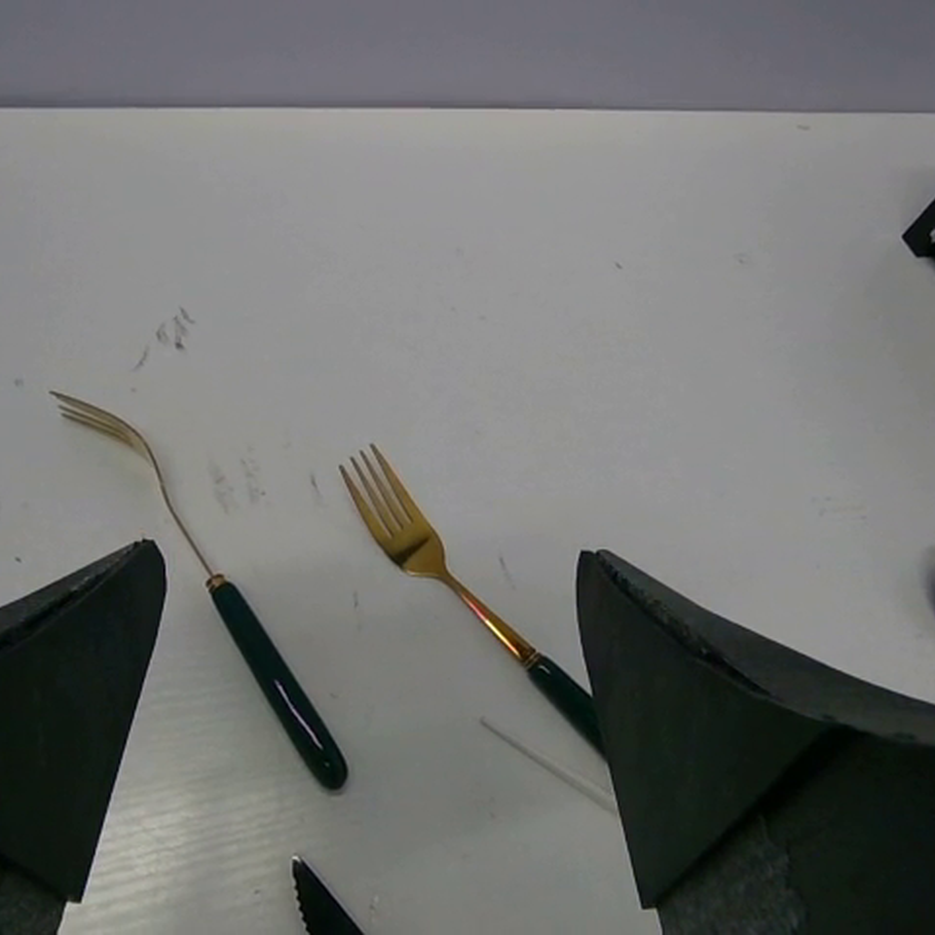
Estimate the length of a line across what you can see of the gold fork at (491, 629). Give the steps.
Real size ≈ 14.6 cm
Edge pixels: (350, 464), (587, 741)
Size in pixels = √((587 − 350)² + (741 − 464)²) = 365 px
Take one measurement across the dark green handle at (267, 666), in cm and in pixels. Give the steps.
Real size ≈ 8.8 cm
Edge pixels: (214, 577), (340, 786)
Size in pixels = √((340 − 214)² + (786 − 577)²) = 244 px
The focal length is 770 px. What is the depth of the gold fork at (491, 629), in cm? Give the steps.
Depth = focal length × real size / size in pixels = 770 × 14.6 / 365 = 30.8 cm
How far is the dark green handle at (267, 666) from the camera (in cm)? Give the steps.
Depth = focal length × real size / size in pixels = 770 × 8.8 / 244 = 27.8 cm
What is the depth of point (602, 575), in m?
0.13
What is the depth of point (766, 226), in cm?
46.8
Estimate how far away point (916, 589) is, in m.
0.34
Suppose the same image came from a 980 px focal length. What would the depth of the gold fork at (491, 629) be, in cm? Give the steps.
Depth = focal length × real size / size in pixels = 980 × 14.6 / 365 = 39.2 cm
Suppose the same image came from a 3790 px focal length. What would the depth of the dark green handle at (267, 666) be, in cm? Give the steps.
Depth = focal length × real size / size in pixels = 3790 × 8.8 / 244 = 136.7 cm
